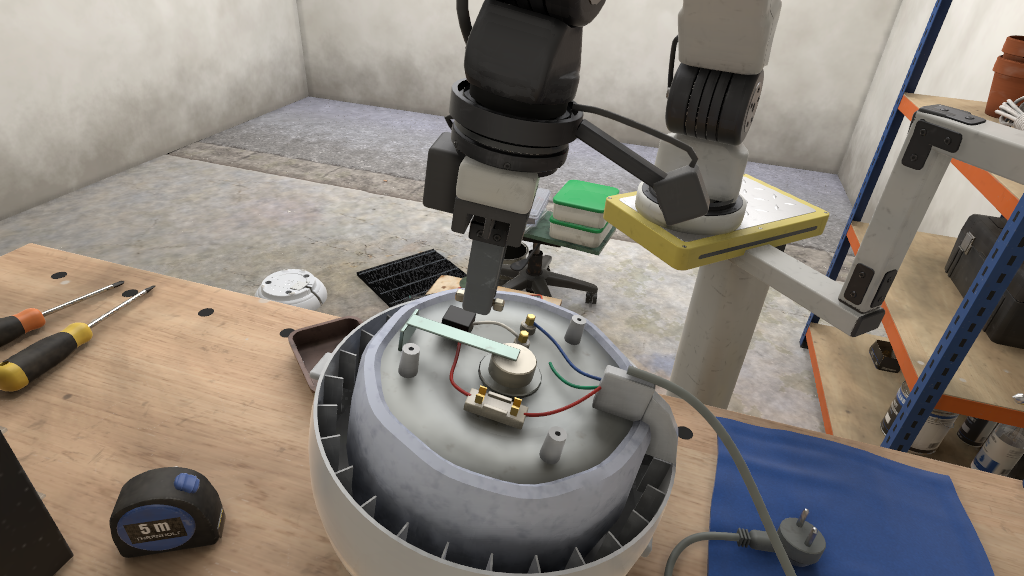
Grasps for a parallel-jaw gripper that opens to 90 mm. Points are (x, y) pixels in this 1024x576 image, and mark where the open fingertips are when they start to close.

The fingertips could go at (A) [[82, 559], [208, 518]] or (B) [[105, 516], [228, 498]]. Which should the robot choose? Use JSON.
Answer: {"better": "B", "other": "slips"}

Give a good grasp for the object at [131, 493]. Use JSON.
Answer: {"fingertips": [[100, 520], [224, 503]]}

